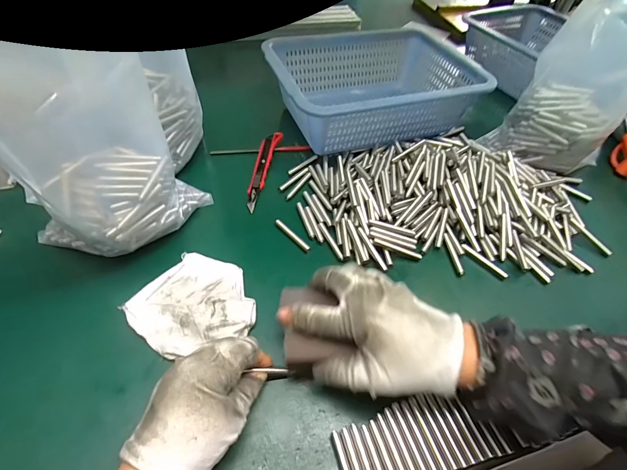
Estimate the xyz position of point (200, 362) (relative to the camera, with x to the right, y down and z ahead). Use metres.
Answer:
(-0.083, 0.093, 0.253)

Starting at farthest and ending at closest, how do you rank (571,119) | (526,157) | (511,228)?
(526,157)
(571,119)
(511,228)

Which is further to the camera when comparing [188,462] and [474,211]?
[474,211]

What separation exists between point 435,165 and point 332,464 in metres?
0.377

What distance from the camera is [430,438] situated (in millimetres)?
276

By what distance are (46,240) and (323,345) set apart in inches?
12.90

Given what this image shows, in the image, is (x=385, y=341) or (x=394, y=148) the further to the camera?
(x=394, y=148)

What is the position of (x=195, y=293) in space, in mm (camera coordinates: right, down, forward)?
(-118, 59, 348)

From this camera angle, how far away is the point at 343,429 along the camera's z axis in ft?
0.910

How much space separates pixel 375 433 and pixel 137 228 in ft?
0.949

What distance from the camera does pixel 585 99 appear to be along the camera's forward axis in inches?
19.52

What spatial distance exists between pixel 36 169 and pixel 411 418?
0.452 meters

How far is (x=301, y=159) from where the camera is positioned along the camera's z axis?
1.679 feet

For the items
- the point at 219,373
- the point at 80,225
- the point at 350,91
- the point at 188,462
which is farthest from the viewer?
the point at 350,91

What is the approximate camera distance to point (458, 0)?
1.212 m

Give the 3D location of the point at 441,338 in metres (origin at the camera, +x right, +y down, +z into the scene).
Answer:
(0.095, 0.077, 0.256)

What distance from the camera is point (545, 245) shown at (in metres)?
0.412

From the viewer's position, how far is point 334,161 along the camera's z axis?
1.661 feet

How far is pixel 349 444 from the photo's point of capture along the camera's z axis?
0.270 m

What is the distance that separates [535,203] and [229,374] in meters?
0.418

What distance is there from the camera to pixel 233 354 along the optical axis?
0.861 feet

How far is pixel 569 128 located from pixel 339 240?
14.00 inches

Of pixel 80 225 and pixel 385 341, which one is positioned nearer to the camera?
pixel 385 341
